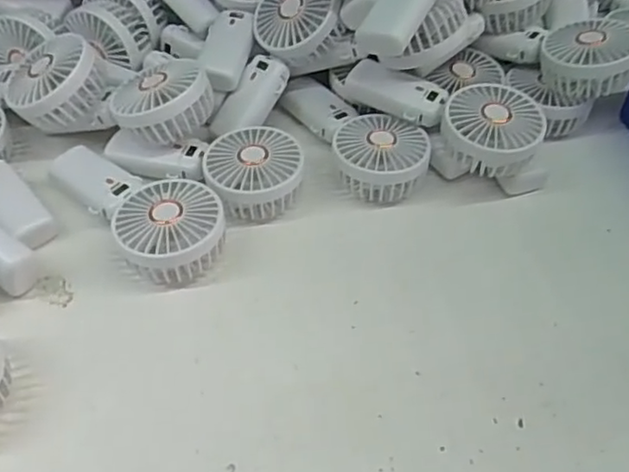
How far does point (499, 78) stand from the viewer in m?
0.661

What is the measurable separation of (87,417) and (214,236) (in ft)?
0.517

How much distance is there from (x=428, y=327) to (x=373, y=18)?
26.0cm

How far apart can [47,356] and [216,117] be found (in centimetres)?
27.4

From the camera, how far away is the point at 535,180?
0.594 meters

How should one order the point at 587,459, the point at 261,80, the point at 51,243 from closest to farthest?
the point at 587,459 < the point at 51,243 < the point at 261,80

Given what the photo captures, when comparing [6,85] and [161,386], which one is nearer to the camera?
[161,386]

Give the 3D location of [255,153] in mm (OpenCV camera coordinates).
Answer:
(-51, -71, 556)

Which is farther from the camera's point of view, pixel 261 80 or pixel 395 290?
pixel 261 80

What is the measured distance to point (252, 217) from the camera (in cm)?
55.9

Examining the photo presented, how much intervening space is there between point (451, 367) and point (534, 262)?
0.152 m

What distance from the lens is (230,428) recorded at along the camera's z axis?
439 mm

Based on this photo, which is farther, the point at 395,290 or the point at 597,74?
the point at 597,74

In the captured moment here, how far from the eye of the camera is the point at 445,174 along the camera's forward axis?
60.3 centimetres

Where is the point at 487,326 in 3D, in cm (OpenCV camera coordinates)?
(13.8, 7.2, 51.1)

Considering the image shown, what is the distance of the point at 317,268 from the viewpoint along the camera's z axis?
53.7 cm

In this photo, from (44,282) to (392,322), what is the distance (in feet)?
0.921

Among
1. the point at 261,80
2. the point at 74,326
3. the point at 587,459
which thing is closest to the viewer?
the point at 587,459

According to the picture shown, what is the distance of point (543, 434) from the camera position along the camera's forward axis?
44.3 cm

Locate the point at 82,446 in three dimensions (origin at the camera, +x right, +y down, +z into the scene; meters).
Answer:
(-0.154, 0.140, 0.426)

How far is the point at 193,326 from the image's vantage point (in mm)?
492

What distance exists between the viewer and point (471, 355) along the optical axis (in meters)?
0.485

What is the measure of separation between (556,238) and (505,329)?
12.3 centimetres
